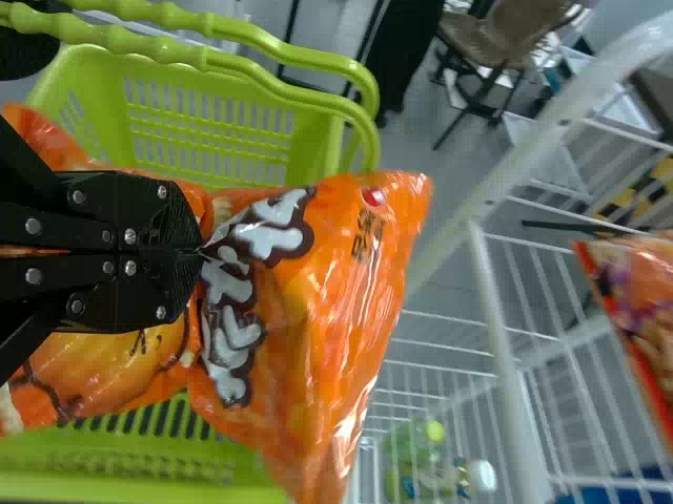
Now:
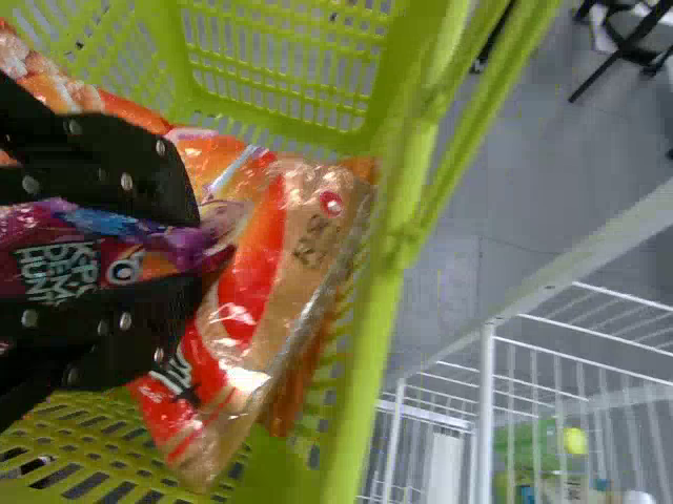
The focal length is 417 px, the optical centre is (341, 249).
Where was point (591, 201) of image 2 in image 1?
hidden
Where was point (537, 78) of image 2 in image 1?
[407, 129]
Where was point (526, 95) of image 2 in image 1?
[398, 144]
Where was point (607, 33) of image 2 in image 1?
[458, 91]
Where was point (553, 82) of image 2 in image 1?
[420, 133]
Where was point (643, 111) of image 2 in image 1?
[491, 156]
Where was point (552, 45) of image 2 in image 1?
[417, 102]
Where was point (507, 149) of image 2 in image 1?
hidden
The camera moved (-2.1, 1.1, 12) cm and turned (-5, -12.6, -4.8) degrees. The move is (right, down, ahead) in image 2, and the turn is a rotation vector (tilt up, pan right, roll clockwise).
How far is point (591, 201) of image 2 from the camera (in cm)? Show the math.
Same point in image 1: hidden, so can't triangulate
Depth by eye ~ 144.0 cm
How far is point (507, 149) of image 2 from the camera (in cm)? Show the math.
Same point in image 1: hidden, so can't triangulate
Depth by eye ~ 150.8 cm
